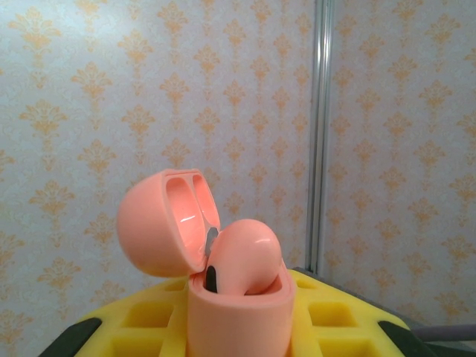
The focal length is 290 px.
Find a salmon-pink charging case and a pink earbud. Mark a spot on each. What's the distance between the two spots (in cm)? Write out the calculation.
Salmon-pink charging case: at (167, 213), depth ≈ 5.5 cm
Pink earbud: at (245, 259), depth ≈ 6.5 cm
Offset across the image ≈ 1.9 cm
Depth offset = 6.5 - 5.5 = 1.0 cm
Straight-line distance = √(offset across the image² + depth offset²) = √(1.9² + 1.0²) = 2.1 cm
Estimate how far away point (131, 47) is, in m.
0.493
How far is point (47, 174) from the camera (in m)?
0.443
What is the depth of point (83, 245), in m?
0.486
